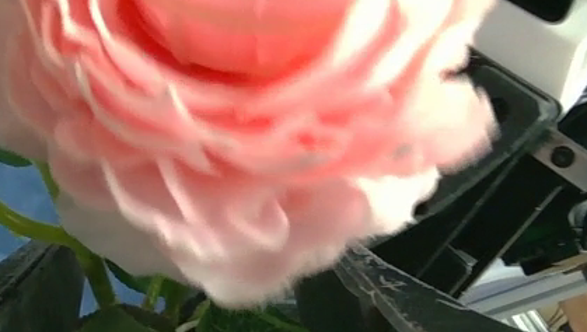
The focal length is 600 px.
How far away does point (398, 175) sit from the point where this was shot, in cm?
The camera is 7 centimetres from point (398, 175).
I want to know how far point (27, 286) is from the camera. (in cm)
Looks like 9 centimetres.
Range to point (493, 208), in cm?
That's 20 centimetres.
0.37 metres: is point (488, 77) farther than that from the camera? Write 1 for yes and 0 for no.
0
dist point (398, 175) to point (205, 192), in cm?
Straight line: 2 centimetres.
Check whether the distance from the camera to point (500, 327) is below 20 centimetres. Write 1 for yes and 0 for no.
1
